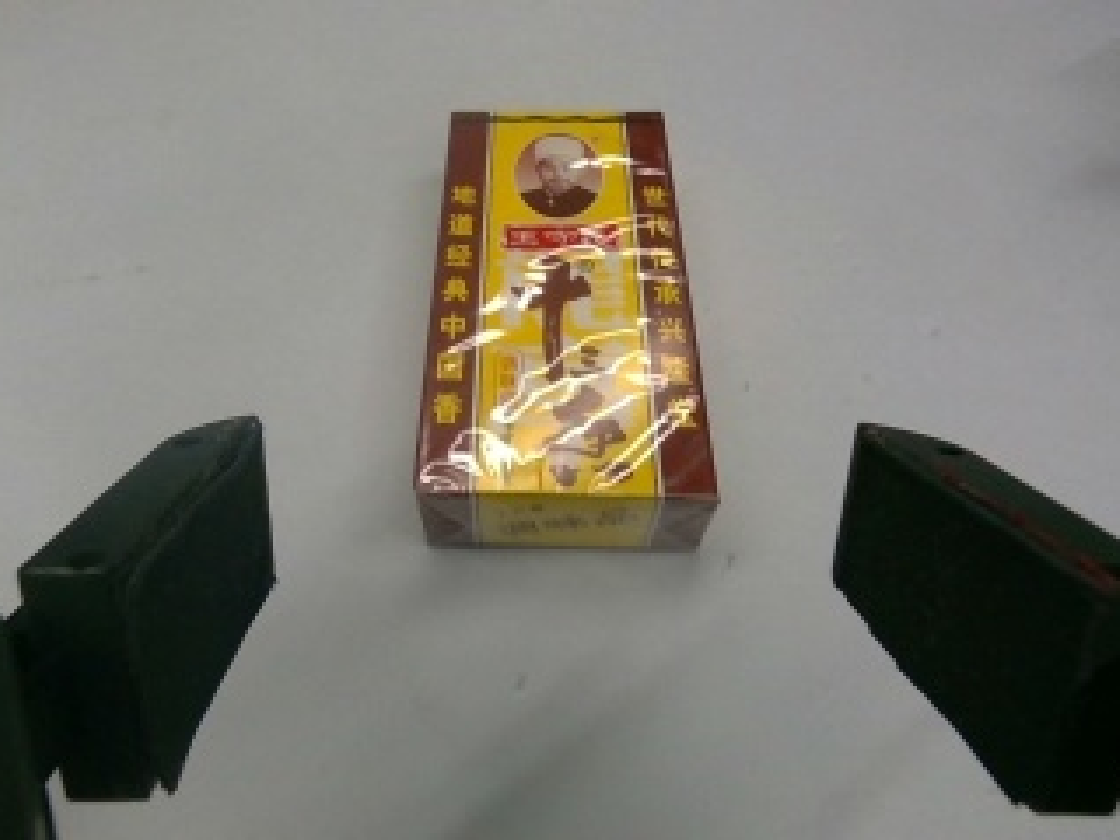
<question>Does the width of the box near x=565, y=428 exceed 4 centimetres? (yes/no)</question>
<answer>Yes.</answer>
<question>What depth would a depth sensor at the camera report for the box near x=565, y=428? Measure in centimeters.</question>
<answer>Approximately 15.0 centimetres.</answer>
